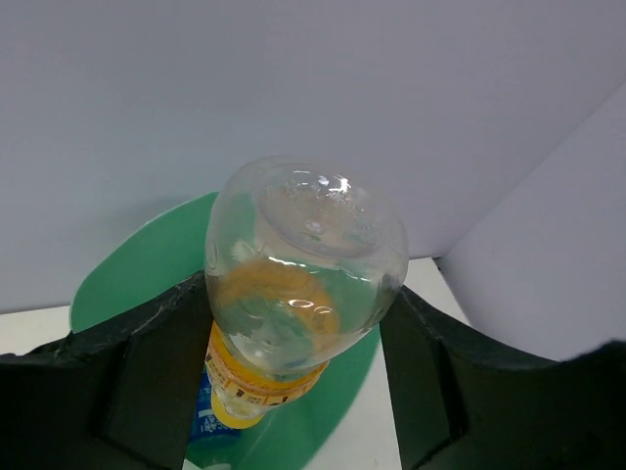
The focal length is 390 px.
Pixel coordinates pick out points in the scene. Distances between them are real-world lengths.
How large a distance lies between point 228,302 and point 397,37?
0.949 feet

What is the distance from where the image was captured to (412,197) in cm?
55.1

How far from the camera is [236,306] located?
0.124 m

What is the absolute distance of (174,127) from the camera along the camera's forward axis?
32.3 centimetres

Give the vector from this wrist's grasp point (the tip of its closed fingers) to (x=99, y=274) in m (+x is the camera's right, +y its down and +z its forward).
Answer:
(-0.148, 0.009, 0.126)

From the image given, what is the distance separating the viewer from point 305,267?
0.123 meters

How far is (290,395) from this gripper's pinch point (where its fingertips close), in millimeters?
51

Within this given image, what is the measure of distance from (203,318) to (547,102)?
506 millimetres

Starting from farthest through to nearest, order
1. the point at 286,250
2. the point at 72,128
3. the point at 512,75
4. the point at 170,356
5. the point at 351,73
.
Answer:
the point at 512,75 → the point at 351,73 → the point at 72,128 → the point at 286,250 → the point at 170,356

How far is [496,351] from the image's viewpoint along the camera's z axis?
0.076 meters

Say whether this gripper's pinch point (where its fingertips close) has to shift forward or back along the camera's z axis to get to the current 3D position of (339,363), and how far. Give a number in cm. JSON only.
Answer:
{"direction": "forward", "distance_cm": 16.6}

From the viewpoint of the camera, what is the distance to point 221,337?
14.6 cm

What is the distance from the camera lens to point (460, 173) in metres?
0.540

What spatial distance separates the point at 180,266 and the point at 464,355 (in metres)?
0.330

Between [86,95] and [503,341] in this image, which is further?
[503,341]

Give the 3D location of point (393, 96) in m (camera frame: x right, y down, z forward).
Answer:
(0.079, -0.139, 0.375)

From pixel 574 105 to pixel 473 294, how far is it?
0.365 m

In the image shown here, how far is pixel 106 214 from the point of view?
0.383 m

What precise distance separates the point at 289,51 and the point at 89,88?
149mm

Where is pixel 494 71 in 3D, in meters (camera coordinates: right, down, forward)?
(0.187, -0.172, 0.393)

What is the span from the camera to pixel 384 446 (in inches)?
20.68

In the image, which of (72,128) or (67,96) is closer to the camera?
(67,96)

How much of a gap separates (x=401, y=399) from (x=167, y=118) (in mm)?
289

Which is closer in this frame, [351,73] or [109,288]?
[109,288]

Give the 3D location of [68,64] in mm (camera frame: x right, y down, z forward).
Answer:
(-163, -117, 254)

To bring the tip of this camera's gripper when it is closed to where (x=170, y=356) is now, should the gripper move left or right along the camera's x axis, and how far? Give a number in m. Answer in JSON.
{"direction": "left", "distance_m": 0.032}

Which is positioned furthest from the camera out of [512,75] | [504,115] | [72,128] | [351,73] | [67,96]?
[504,115]
